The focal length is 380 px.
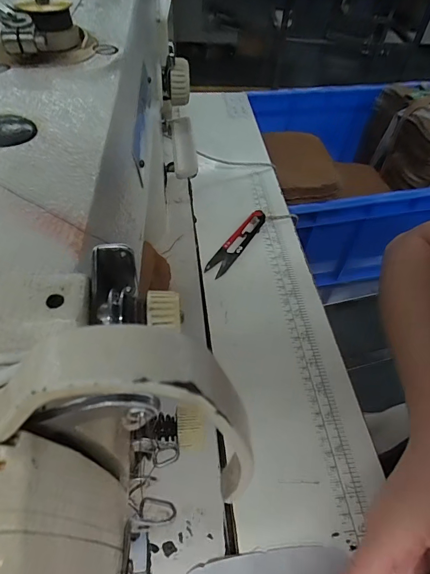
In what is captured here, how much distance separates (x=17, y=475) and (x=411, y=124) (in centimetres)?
79.1

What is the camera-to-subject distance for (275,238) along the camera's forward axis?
41.8cm

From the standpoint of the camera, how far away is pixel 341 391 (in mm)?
308

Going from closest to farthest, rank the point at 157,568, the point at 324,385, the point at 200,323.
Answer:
the point at 157,568
the point at 324,385
the point at 200,323

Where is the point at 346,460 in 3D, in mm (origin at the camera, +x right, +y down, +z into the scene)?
(96, 127, 275)

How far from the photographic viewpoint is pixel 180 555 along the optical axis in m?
0.234

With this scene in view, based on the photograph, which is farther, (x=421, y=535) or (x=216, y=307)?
(x=216, y=307)

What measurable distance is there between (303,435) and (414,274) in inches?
6.28

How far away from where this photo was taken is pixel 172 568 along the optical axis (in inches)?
9.03

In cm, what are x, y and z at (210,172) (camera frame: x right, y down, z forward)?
(-0.6, -14.2, 46.7)

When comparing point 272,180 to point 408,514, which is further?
point 272,180

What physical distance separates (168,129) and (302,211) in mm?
211

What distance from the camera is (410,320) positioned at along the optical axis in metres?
0.286

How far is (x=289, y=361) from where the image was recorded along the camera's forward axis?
321 millimetres

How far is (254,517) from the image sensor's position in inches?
9.81

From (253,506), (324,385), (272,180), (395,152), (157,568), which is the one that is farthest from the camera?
(395,152)

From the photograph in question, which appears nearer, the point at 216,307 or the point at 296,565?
the point at 296,565

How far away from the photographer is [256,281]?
1.232 ft

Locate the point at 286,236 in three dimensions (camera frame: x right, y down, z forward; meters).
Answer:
(0.080, -0.057, 0.423)

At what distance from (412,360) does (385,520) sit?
0.107 meters

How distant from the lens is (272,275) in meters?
0.383

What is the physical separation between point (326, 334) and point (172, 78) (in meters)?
0.272

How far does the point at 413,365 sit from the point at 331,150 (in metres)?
0.724
